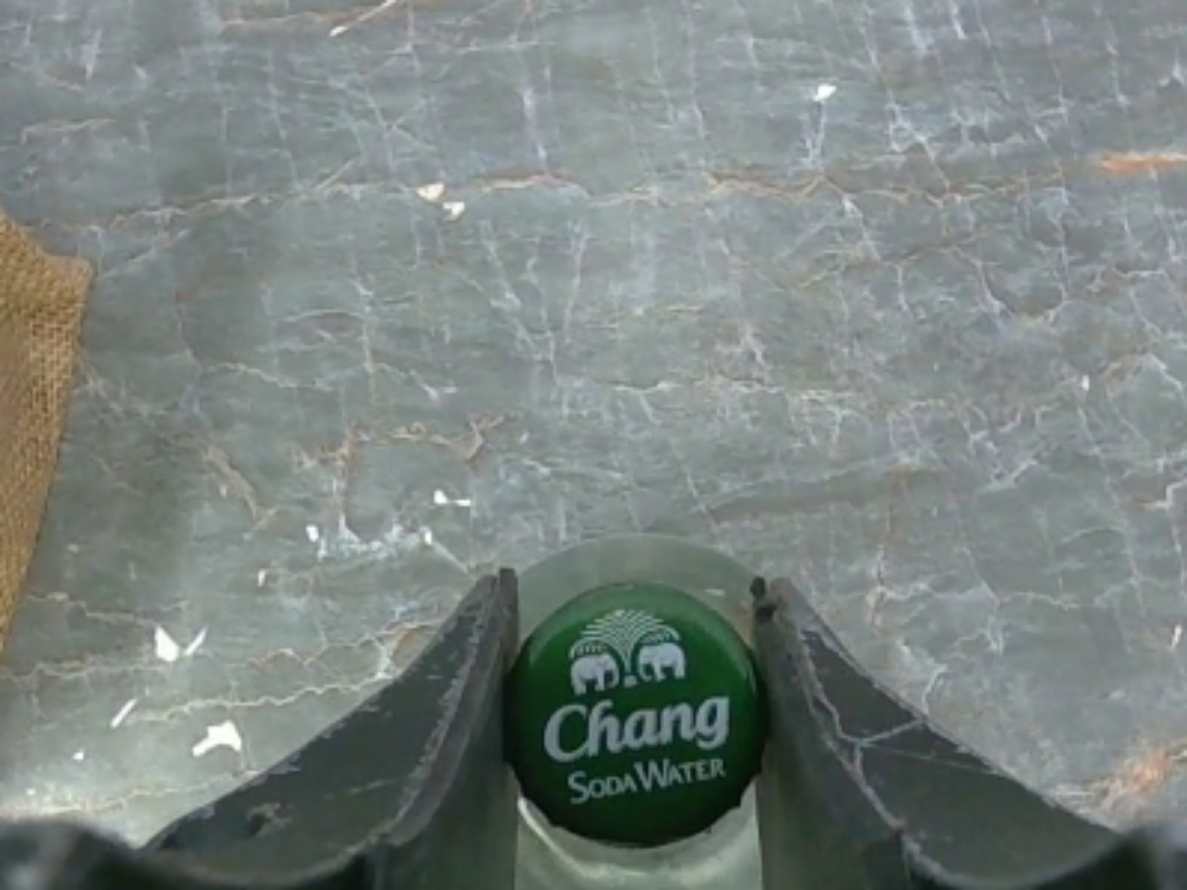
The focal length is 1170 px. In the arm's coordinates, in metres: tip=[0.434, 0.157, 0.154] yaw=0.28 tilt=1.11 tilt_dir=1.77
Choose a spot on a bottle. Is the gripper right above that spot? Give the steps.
Bottle: pixel (635, 698)
Spot straight below the gripper: (562, 672)
Gap right in the picture ≈ -0.006 m (measured in the arm's xy plane; from this camera angle, the point appears right of the landing spot)
Gap up in the picture ≈ -0.012 m
Picture right, in the arm's axes = (cos(yaw), sin(yaw)) = (cos(0.28), sin(0.28)) = (0.961, 0.276)
Picture up, in the arm's axes = (-sin(yaw), cos(yaw)) = (-0.276, 0.961)
Move = gap right × picture right + gap up × picture up = -0.006 × (0.961, 0.276) + (-0.012) × (-0.276, 0.961) = (-0.002, -0.013) m
Target = tip + move = (0.434, 0.157) + (-0.002, -0.013) = (0.432, 0.144) m
Length of the move = √((-0.002)² + (-0.013)²) = 0.013 m
Lined up (within 0.02 m)? 0.013 < 0.02, so yes
